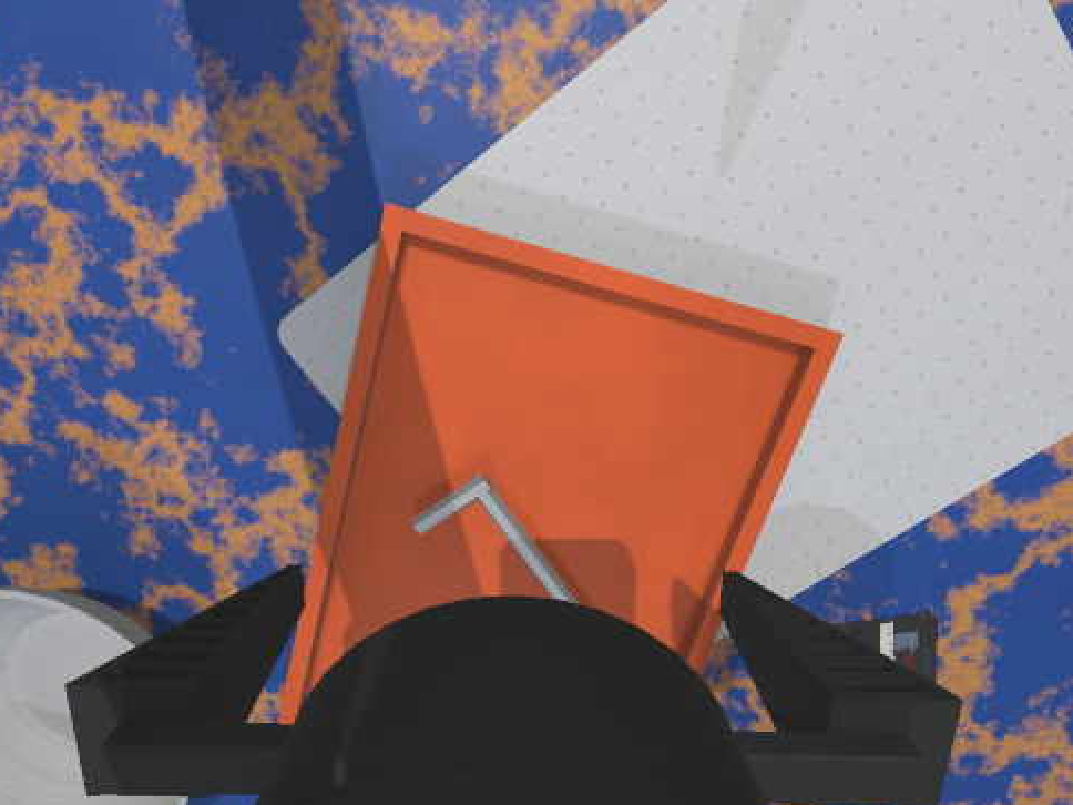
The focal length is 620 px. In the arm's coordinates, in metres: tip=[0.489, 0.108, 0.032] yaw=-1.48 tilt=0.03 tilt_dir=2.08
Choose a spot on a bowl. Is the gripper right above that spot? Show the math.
Bowl: pixel (27, 726)
Going straight down, the gripper lands at: (518, 480)
Error right in the image ≈ -0.210 m
Error up in the image ≈ -0.117 m
Image right, in the arm's axes = (cos(yaw), sin(yaw)) = (cos(-1.48), sin(-1.48)) = (0.091, -0.996)
Image up, in the arm's axes = (-sin(yaw), cos(yaw)) = (0.996, 0.091)
Move = error right · image right + error up · image up = -0.210 · (0.091, -0.996) + (-0.117) · (0.996, 0.091) = (-0.136, 0.199) m
Goal = tip + move = (0.489, 0.108) + (-0.136, 0.199) = (0.353, 0.307) m
Length of the move = √((-0.136)² + 0.199²) = 0.241 m
Lined up (within 0.02 m)? 0.241 ≥ 0.02, so no
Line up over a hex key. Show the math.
Hex key: pixel (504, 524)
Going straight down, the gripper lands at: (518, 480)
Error right in the image ≈ -0.005 m
Error up in the image ≈ -0.016 m
Image right, in the arm's axes = (cos(yaw), sin(yaw)) = (cos(-1.48), sin(-1.48)) = (0.091, -0.996)
Image up, in the arm's axes = (-sin(yaw), cos(yaw)) = (0.996, 0.091)
Move = error right · image right + error up · image up = -0.005 · (0.091, -0.996) + (-0.016) · (0.996, 0.091) = (-0.016, 0.004) m
Goal = tip + move = (0.489, 0.108) + (-0.016, 0.004) = (0.473, 0.112) m
Length of the move = √((-0.016)² + 0.004²) = 0.016 m
Already lined up (within 0.02 m)? 0.016 < 0.02, so yes
